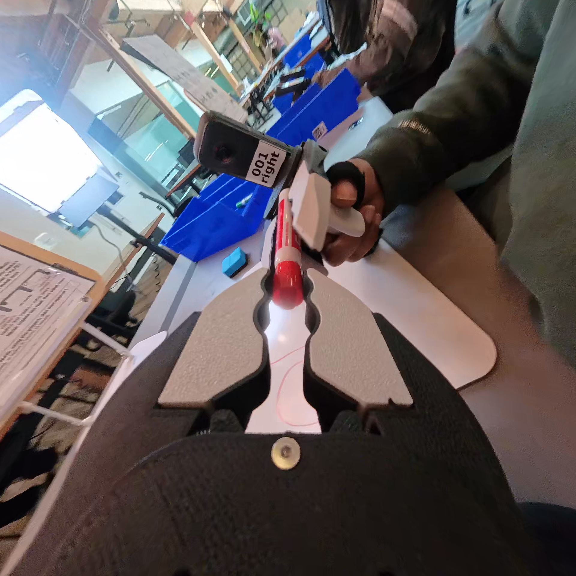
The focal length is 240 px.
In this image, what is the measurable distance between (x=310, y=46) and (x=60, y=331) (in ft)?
10.192

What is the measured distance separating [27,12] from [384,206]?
5720 mm

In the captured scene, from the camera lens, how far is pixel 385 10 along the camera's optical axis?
65.9 centimetres

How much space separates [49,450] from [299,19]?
22.985 feet

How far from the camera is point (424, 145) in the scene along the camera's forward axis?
255 millimetres

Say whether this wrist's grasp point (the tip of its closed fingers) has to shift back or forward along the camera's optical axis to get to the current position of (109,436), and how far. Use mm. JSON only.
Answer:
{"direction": "back", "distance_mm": 89}

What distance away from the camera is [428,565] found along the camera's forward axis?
0.037m

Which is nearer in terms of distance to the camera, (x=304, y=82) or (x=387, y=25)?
(x=387, y=25)

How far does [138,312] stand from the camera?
355.0 cm

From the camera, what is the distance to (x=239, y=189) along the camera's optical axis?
681 millimetres

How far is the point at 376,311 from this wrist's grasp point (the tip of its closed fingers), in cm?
13.0

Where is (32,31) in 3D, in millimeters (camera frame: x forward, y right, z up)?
(3492, -3691, 3700)

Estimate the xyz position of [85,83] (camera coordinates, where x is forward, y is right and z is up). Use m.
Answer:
(4.617, -3.877, 3.912)

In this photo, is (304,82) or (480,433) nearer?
(480,433)

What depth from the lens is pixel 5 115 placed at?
0.485 metres

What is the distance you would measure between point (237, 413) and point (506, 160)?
35.3 cm

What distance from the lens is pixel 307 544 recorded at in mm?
39

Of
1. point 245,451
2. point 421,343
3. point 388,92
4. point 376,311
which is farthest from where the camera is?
point 388,92

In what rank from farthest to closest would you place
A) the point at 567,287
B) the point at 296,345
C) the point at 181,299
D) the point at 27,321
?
the point at 181,299, the point at 27,321, the point at 296,345, the point at 567,287

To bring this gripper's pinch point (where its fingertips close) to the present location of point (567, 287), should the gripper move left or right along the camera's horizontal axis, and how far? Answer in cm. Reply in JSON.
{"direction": "right", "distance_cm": 14.6}

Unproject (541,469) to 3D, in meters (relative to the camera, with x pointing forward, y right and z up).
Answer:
(0.123, 0.129, -0.092)

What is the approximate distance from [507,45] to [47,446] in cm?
423.4

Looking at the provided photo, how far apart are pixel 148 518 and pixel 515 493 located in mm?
176

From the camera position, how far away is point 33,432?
121.2cm

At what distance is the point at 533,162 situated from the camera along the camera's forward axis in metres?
0.160

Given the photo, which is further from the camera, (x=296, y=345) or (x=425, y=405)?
(x=296, y=345)

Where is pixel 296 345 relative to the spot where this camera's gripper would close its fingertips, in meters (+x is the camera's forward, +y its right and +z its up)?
(0.129, 0.010, -0.074)
